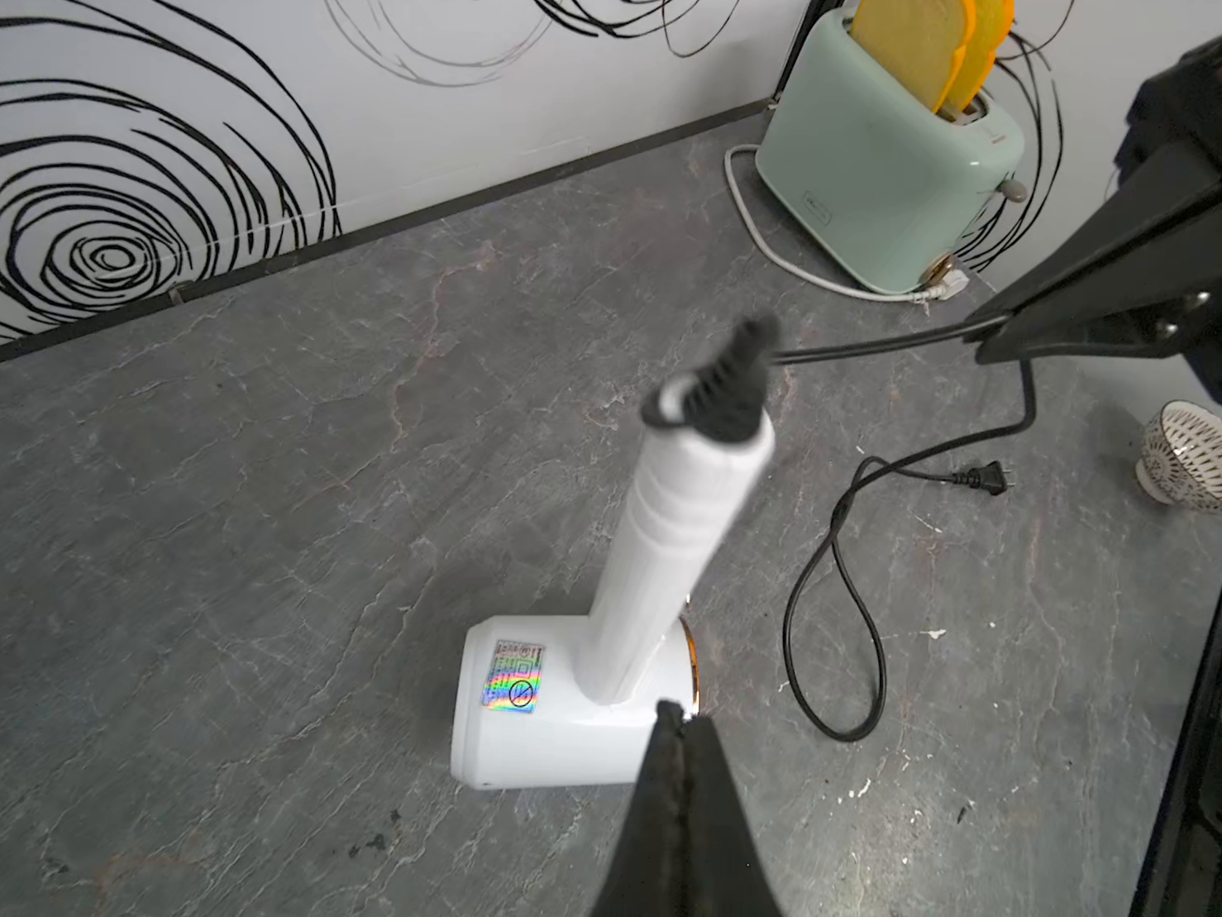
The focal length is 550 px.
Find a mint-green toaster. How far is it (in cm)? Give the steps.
Position in the image: (887, 174)
Endpoints: (788, 81), (968, 224)
Size in pixels = sqrt((968 - 788)^2 + (224 - 81)^2) = 230 px
Actual size ≈ 22.0 cm
Depth = focal length * actual size / size in pixels = 550 * 22.0 / 230 = 52.6 cm
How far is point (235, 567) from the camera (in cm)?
31.9
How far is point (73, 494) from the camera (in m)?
0.315
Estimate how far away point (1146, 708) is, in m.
0.446
